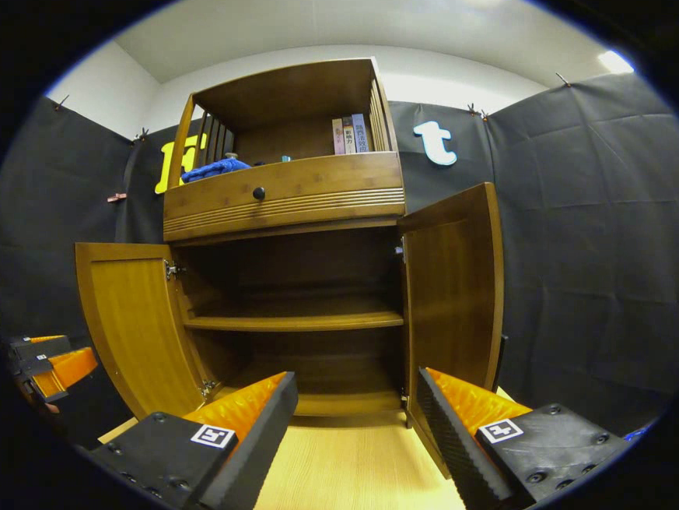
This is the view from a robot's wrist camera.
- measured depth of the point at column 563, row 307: 64.8 cm
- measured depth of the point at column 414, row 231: 38.8 cm
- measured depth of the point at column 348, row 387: 62.6 cm
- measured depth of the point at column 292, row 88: 61.6 cm
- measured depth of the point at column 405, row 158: 101.3 cm
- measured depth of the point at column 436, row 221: 30.2 cm
